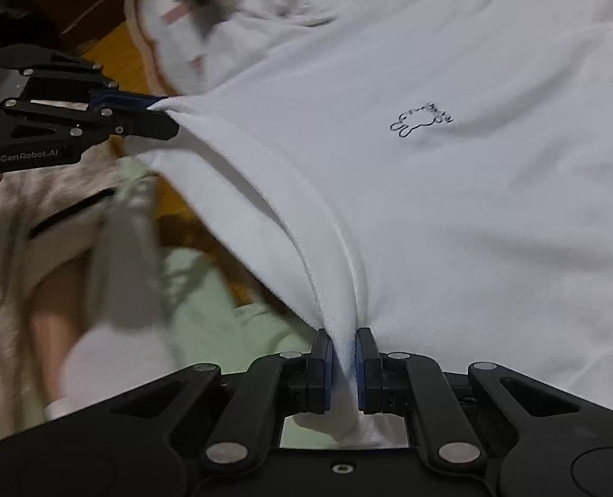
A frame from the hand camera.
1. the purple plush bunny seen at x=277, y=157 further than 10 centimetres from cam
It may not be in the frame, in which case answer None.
None
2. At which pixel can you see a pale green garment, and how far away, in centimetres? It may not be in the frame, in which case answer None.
x=220, y=306, 31 centimetres
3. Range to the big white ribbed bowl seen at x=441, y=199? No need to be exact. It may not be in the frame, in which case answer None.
None
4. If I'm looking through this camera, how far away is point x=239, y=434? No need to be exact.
6 centimetres.
